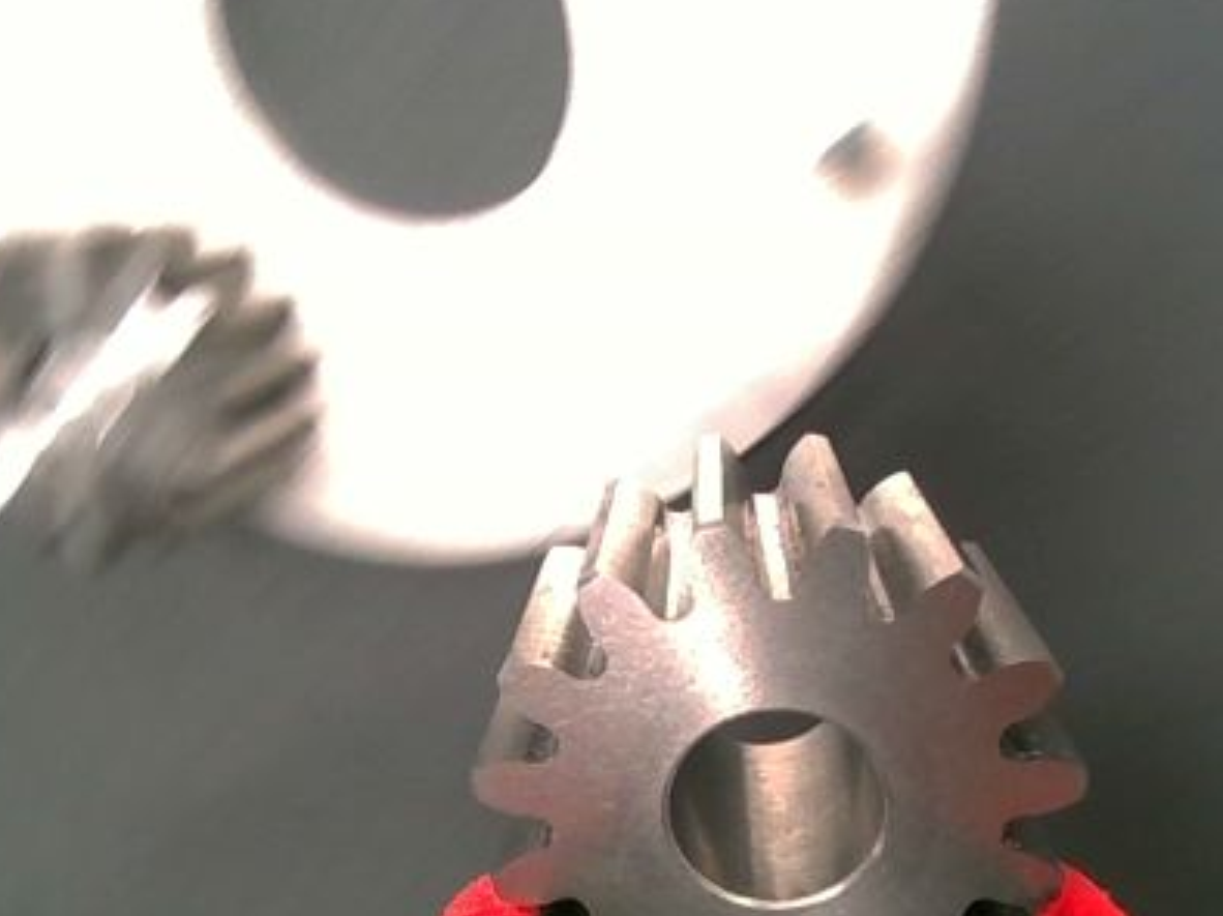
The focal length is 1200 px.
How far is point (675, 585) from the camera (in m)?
0.083
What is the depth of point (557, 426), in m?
0.163
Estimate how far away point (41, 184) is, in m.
0.161
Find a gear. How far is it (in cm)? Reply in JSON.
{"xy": [110, 371], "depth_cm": 14.1}
